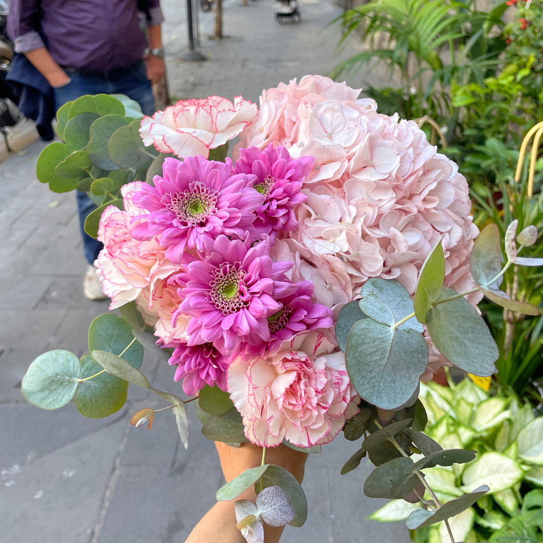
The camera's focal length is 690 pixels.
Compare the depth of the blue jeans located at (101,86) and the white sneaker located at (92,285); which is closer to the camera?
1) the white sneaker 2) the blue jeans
2)
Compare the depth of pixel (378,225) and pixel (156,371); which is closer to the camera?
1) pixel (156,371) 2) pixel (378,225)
2)
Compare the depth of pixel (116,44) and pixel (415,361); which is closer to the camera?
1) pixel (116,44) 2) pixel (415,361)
2)
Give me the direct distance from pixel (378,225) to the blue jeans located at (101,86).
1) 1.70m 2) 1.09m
1)
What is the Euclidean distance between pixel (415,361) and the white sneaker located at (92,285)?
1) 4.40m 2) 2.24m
2)
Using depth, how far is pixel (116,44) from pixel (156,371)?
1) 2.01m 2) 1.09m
2)
